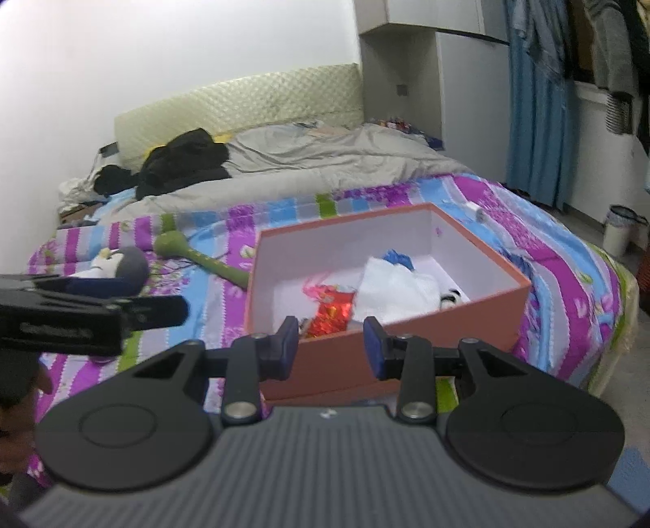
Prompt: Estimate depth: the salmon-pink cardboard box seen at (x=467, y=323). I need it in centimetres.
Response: 30.8 cm

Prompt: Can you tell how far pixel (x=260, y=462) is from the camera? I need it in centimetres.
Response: 4.5 cm

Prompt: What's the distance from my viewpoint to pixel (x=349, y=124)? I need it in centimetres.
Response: 207.2 cm

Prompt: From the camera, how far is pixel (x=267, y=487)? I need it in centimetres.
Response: 3.9 cm

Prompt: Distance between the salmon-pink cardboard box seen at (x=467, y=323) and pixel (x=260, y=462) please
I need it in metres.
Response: 0.315 m

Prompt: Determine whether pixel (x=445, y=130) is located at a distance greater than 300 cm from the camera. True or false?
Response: false

